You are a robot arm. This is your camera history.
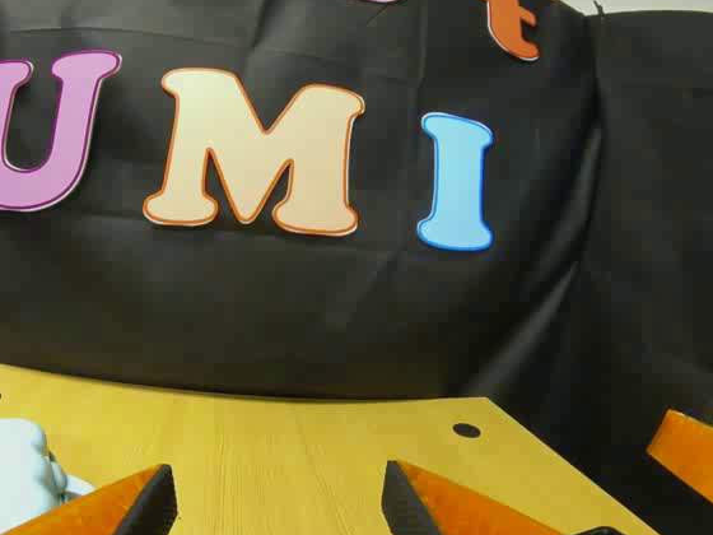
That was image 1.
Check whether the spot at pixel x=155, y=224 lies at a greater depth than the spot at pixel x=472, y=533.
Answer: yes
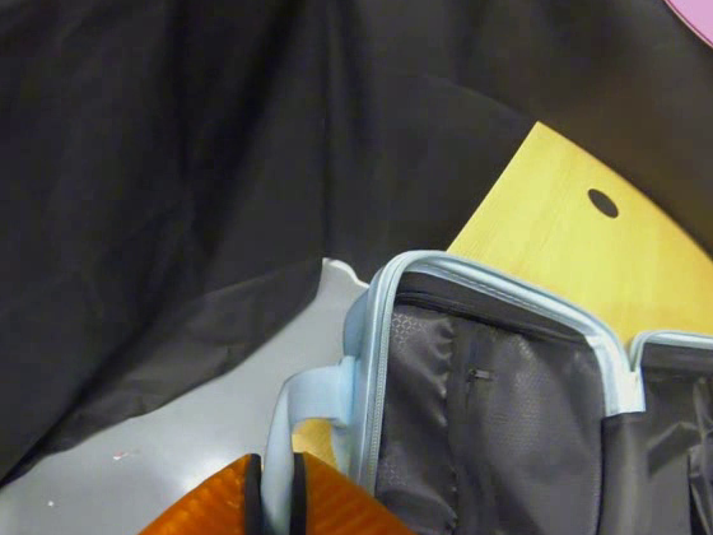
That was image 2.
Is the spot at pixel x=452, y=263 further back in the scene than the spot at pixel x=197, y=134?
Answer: no
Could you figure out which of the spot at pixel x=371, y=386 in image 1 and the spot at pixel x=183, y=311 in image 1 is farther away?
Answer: the spot at pixel x=371, y=386 in image 1
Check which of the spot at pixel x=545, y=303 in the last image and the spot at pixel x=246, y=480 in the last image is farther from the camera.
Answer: the spot at pixel x=545, y=303 in the last image
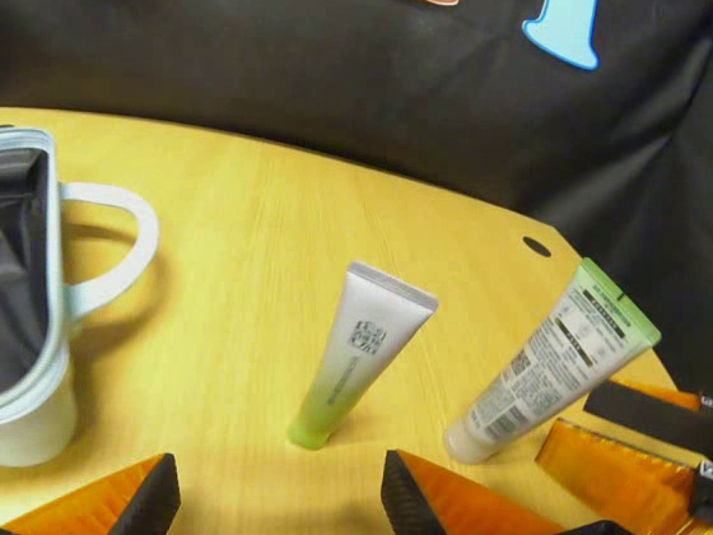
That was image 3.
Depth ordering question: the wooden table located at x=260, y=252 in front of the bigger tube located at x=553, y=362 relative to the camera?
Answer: no
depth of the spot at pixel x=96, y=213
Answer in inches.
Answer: 12.2 inches
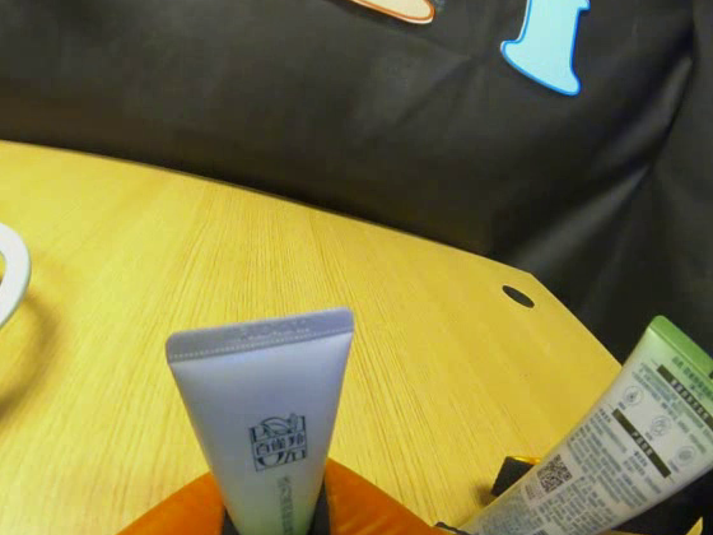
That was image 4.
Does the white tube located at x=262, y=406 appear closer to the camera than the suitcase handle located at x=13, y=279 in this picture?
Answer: yes
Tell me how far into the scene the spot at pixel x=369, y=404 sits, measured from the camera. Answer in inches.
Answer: 9.4 inches
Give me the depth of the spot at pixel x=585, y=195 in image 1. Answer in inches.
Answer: 31.8 inches
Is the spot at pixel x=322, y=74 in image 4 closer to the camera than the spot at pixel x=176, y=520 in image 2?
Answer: no
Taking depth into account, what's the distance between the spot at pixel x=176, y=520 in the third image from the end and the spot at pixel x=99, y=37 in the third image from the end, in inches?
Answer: 13.8 inches
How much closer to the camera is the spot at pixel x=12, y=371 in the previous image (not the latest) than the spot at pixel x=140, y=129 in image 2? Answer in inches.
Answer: 6.8 inches
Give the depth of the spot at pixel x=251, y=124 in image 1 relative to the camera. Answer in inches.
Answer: 24.6 inches
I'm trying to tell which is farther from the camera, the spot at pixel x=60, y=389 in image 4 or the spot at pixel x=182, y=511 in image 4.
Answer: the spot at pixel x=60, y=389 in image 4
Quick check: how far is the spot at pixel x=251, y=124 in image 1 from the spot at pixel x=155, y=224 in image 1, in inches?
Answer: 9.8 inches
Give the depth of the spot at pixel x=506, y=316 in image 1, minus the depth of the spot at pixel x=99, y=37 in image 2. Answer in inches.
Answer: 24.2 inches
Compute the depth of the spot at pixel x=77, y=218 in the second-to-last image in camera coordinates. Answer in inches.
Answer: 11.6 inches
